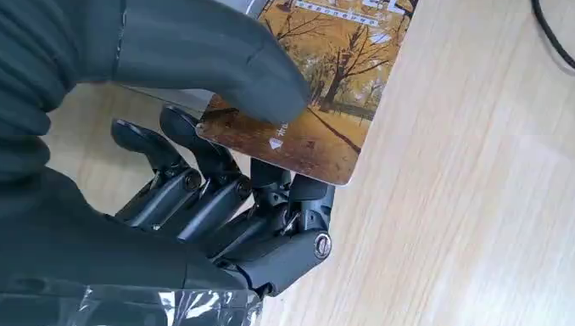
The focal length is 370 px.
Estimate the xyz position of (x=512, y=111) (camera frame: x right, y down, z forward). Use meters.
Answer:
(0.163, -0.037, 0.258)

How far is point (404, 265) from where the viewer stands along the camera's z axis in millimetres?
244

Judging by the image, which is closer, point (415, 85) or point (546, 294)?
point (415, 85)

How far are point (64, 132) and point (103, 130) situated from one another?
0.051 ft

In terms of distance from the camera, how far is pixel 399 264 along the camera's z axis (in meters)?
0.242

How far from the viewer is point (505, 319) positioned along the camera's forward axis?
30.3cm

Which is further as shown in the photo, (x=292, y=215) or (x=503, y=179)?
(x=503, y=179)

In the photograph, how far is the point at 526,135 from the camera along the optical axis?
269mm

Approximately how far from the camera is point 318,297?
22.1 cm

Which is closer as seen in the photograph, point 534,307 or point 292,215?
point 292,215

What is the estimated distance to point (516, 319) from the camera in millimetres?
309

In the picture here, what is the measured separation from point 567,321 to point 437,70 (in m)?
0.305

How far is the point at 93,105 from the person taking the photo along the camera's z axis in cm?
16.5

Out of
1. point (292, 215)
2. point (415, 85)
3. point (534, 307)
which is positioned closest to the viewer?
point (292, 215)

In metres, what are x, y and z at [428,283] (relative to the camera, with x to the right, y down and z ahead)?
(0.101, 0.086, 0.257)

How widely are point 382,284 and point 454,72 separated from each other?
0.146 m

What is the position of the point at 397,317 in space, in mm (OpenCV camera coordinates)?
(76, 108, 251)

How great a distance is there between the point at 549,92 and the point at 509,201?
0.088 metres

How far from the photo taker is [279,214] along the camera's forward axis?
131mm

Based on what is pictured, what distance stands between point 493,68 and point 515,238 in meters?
0.140

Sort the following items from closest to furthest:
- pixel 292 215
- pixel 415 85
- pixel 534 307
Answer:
1. pixel 292 215
2. pixel 415 85
3. pixel 534 307

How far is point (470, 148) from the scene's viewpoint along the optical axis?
0.248 metres

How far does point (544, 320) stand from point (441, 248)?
0.563 ft
